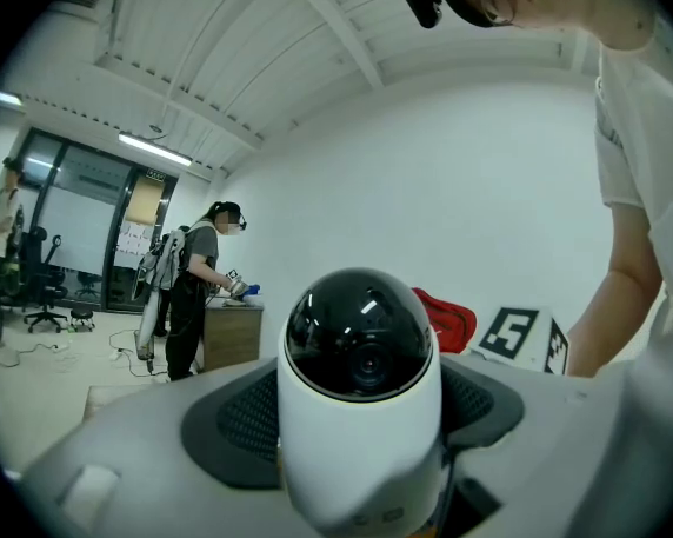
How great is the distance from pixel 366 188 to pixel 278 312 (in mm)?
1099

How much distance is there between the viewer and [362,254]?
99.3cm

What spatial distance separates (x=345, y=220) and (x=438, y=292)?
2.274ft

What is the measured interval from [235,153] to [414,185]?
311.0cm

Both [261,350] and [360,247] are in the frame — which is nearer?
[360,247]

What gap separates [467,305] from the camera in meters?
0.633

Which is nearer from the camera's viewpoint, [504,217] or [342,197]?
[504,217]

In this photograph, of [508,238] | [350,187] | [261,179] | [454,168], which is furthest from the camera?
[261,179]

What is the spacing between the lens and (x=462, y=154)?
0.712 metres

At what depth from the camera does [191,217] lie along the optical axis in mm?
2834

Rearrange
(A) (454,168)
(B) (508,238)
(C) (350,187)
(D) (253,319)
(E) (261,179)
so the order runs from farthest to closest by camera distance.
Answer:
1. (E) (261,179)
2. (D) (253,319)
3. (C) (350,187)
4. (A) (454,168)
5. (B) (508,238)

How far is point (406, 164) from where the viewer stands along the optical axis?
2.985 feet

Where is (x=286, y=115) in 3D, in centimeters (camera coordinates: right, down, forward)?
(-65.5, -189.8, 180.1)

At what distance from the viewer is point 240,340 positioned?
128.2 cm

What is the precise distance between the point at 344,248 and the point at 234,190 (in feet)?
7.796

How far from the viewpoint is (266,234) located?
1.611m

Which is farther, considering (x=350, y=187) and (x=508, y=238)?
(x=350, y=187)

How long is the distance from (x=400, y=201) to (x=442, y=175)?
0.267m

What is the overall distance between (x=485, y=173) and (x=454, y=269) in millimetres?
514

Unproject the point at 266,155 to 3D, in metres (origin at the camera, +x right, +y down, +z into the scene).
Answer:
(-0.915, -1.444, 2.013)

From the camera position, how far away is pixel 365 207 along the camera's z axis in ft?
3.393

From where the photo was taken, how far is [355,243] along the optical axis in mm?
1034

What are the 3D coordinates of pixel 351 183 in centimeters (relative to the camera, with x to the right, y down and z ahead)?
(9.2, -57.9, 112.7)
